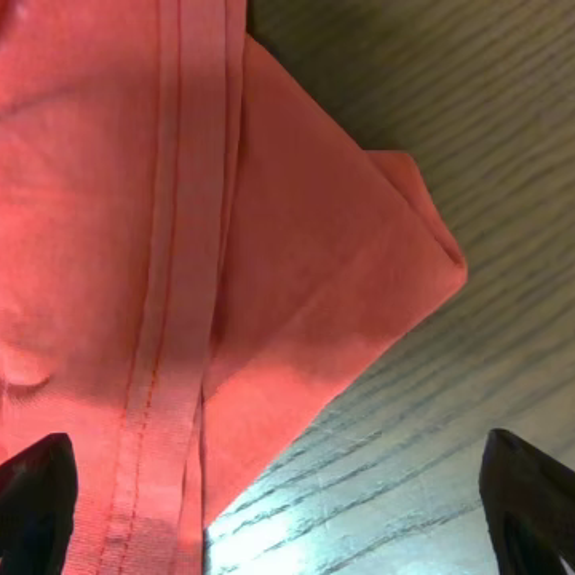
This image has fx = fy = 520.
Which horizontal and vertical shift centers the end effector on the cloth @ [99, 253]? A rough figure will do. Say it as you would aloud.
Left: five centimetres / up: two centimetres

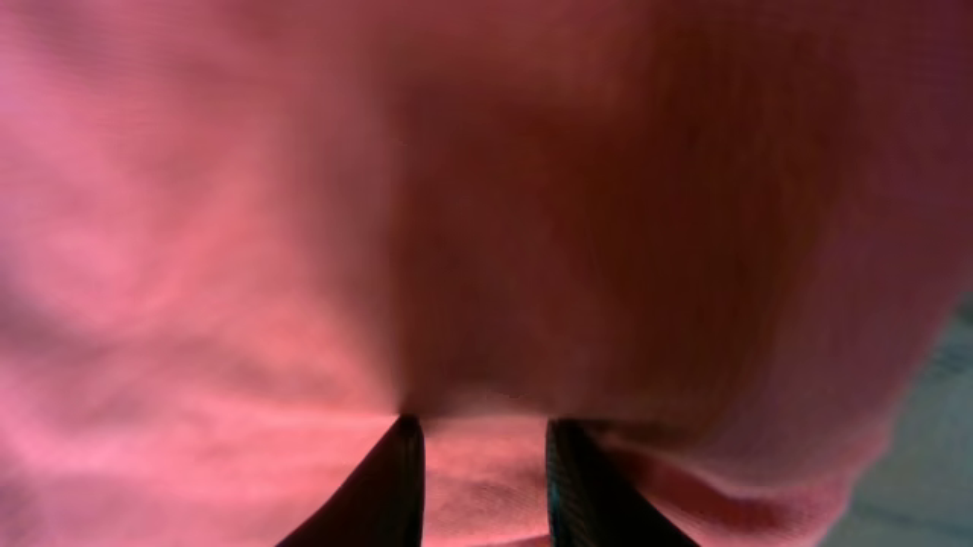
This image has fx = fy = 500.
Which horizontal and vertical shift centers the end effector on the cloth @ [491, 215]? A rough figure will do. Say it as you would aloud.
Right: zero centimetres / up: five centimetres

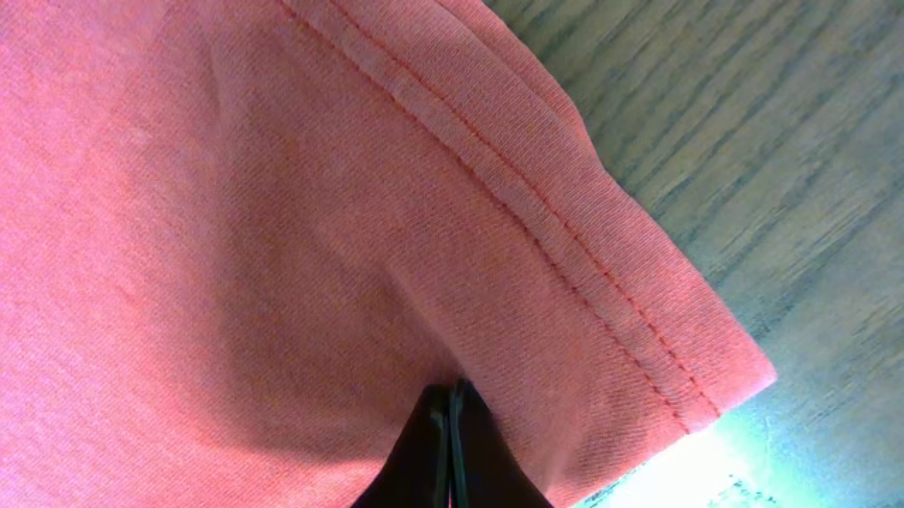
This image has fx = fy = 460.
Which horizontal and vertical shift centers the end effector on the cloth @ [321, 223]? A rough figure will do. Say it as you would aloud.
Left: three centimetres / up: four centimetres

